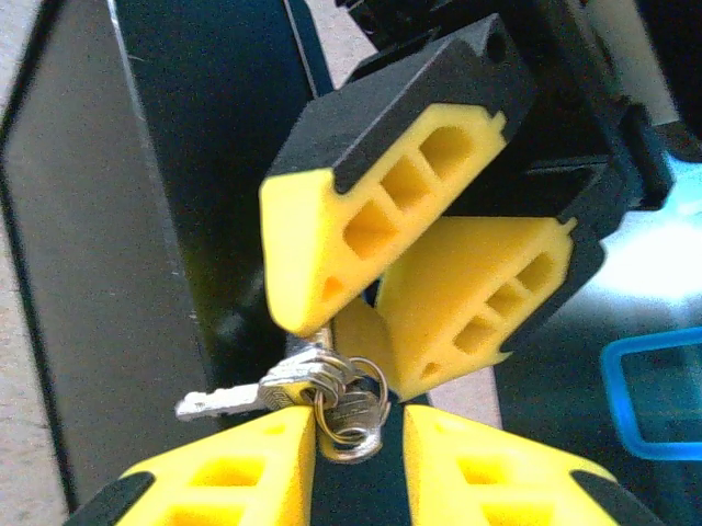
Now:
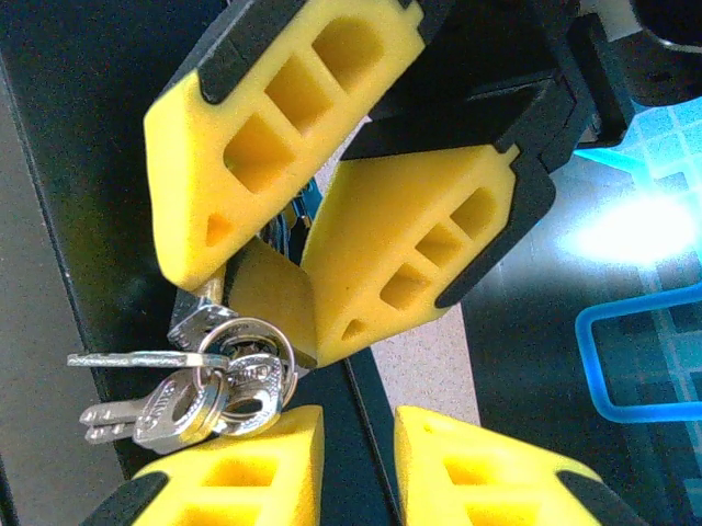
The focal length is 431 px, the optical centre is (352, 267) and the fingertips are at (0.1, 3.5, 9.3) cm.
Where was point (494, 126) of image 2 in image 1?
[555, 201]
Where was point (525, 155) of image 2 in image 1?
[582, 225]
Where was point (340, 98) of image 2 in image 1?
[436, 185]
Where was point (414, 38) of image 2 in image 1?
[498, 139]
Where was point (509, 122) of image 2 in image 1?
[569, 199]
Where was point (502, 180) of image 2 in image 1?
[562, 246]
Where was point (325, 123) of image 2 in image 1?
[423, 204]
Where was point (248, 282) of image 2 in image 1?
[341, 327]
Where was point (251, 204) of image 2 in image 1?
[360, 268]
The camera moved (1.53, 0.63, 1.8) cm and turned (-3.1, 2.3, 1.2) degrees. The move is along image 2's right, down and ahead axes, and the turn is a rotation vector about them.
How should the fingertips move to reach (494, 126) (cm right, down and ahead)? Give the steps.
Same point in image 1: (555, 201)
Lens distortion: small
With the camera's turn undone = (555, 201) rotated by (3.1, -2.3, -1.2) degrees = (534, 174)
Shift in y = 174 − 126 = 48 px
Pixels from centre = 174 − 267 = -93 px
Depth = (focal length × move down − pixels from centre × move ahead) ÷ shift = (431 × 0.63 − (-93) × 1.8) ÷ 48 = (271.53 − (-167.4)) ÷ 48 = 438.93 ÷ 48 = 9.1 cm
Right of the camera = (x − centre x) × depth ÷ focal length = (494 − 352) × 9.1 ÷ 431 = 3.0 cm
Down from the camera = (y − centre y) × depth ÷ focal length = (126 − 267) × 9.1 ÷ 431 = -3.0 cm
From the fingertips = (right, down, depth) − fingertips = (3.0, -3.0, 9.1) − (0.1, 3.5, 9.3) = (2.9, -6.5, -0.2) cm
Would the fingertips close on that exact spot? no
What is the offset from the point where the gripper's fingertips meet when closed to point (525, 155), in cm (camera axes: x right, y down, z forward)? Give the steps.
Same point in image 1: (582, 225)
Lens distortion: small
With the camera's turn undone = (582, 225) rotated by (3.1, -2.3, -1.2) degrees = (561, 198)
Shift in y = 198 − 155 = 43 px
Pixels from centre = 198 − 267 = -69 px
Depth = (focal length × move down − pixels from centre × move ahead) ÷ shift = (431 × 0.63 − (-69) × 1.8) ÷ 43 = (271.53 − (-124.2)) ÷ 43 = 395.73 ÷ 43 = 9.2 cm
Right of the camera = (x − centre x) × depth ÷ focal length = (525 − 352) × 9.2 ÷ 431 = 3.7 cm
Down from the camera = (y − centre y) × depth ÷ focal length = (155 − 267) × 9.2 ÷ 431 = -2.4 cm
From the fingertips = (right, down, depth) − fingertips = (3.7, -2.4, 9.2) − (0.1, 3.5, 9.3) = (3.6, -5.9, -0.1) cm
Would the fingertips close on that exact spot? no
